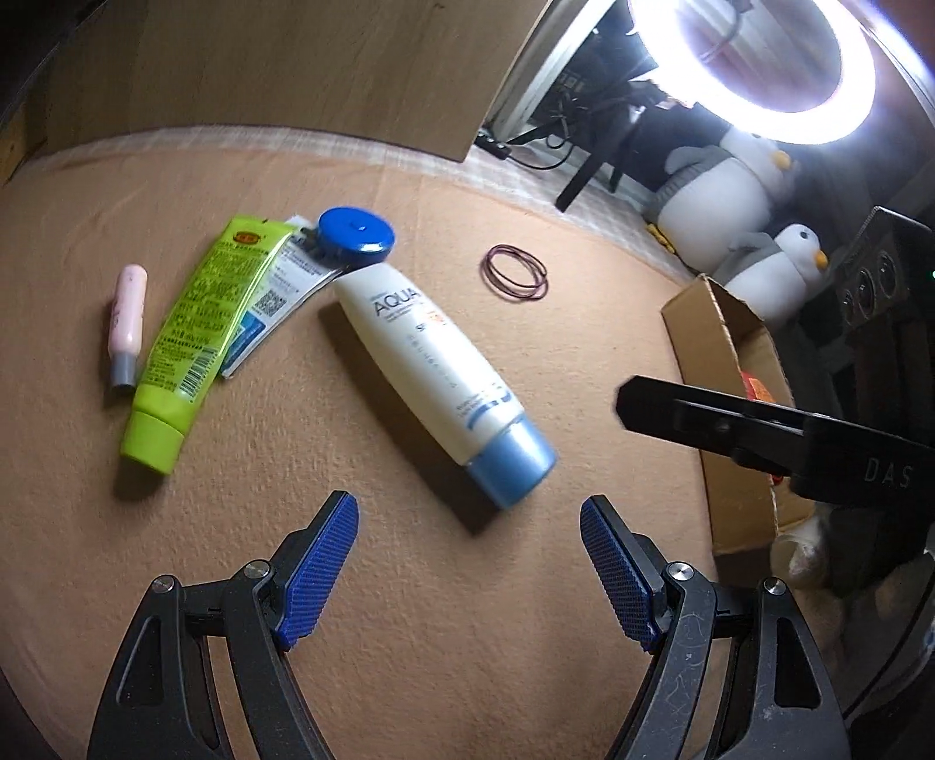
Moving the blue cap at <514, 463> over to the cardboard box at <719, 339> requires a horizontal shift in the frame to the right.
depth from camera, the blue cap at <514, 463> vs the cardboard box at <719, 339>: closer
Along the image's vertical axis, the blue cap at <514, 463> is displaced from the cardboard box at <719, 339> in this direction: down.
